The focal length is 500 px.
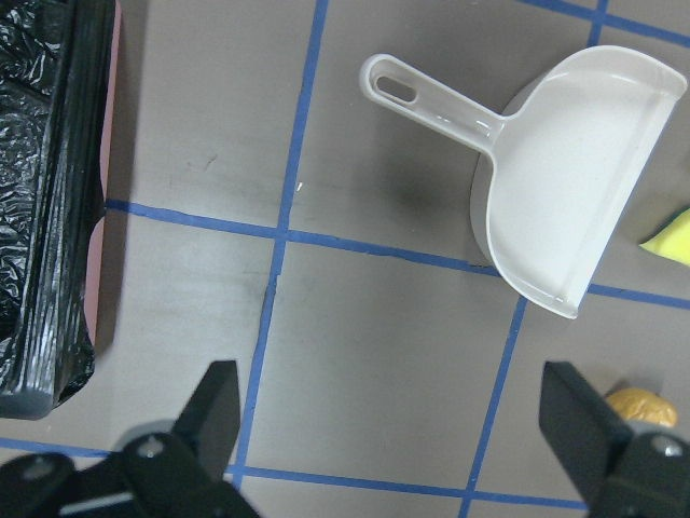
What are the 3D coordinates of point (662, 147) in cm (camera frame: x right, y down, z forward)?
(29.6, -10.5, 47.0)

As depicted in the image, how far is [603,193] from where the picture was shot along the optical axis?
18.12 inches

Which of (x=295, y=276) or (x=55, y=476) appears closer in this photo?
(x=55, y=476)

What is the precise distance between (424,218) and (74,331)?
0.315 m

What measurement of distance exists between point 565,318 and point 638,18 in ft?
0.932

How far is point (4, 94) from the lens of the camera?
15.48 inches

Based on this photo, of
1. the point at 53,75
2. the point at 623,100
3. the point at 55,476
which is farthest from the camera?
the point at 623,100

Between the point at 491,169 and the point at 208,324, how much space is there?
28.4cm

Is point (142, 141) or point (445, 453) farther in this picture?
point (445, 453)

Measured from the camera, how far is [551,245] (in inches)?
17.97

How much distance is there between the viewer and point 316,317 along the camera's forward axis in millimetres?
459

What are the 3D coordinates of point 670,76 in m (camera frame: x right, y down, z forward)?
(0.285, -0.162, 0.441)

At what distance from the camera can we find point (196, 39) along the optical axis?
40.7 cm

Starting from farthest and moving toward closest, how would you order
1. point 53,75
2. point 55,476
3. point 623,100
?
point 623,100 → point 53,75 → point 55,476

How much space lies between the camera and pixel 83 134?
0.394 metres

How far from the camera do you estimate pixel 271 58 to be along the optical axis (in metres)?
0.414

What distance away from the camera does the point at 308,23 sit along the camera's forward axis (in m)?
0.415

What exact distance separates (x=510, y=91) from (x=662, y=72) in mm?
134

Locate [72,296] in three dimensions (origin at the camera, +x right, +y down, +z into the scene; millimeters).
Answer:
(-227, 31, 408)

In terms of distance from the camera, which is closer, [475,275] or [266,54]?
[266,54]

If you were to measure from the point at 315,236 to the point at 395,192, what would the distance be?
8.2 cm

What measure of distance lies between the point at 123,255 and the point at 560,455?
1.317 feet

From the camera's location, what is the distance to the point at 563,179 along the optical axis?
0.451 meters
